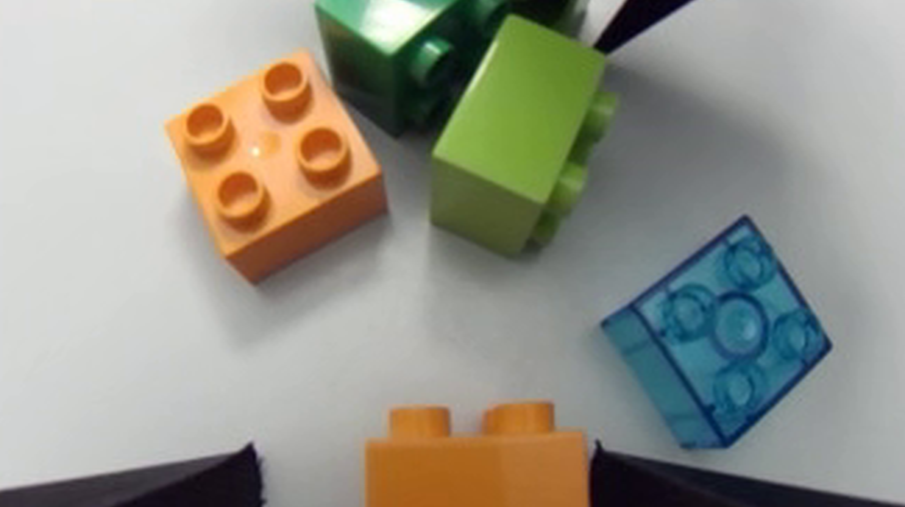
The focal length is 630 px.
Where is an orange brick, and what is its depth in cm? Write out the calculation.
Pixel: (477, 494)
Opposite edges: (366, 490), (589, 481)
Size in pixels = sqrt((589 - 366)^2 + (490 - 481)^2) = 223 px
Physical size: about 3.2 cm
Depth = focal length * physical size / size in pixels = 630 * 3.2 / 223 = 9.0 cm
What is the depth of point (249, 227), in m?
0.105
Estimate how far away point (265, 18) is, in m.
0.136
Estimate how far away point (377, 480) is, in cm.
8.6
